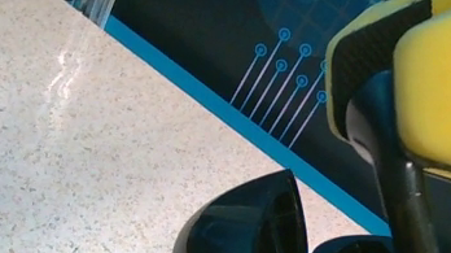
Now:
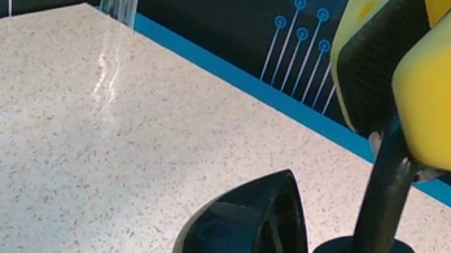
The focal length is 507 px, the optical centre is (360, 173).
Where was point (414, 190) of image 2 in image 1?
hidden
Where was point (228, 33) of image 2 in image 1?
[204, 51]
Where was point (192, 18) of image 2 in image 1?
[169, 31]
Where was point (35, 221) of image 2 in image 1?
out of view
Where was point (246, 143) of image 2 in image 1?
[210, 167]
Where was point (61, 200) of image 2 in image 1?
[1, 201]
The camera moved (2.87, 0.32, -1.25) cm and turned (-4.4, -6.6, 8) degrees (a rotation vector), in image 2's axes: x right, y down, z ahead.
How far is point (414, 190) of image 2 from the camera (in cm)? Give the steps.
In image 1: hidden, so can't triangulate
Estimated depth ≈ 68.1 cm
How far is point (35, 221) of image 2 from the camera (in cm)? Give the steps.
In image 1: out of view, so can't triangulate
Estimated depth ≈ 41.0 cm
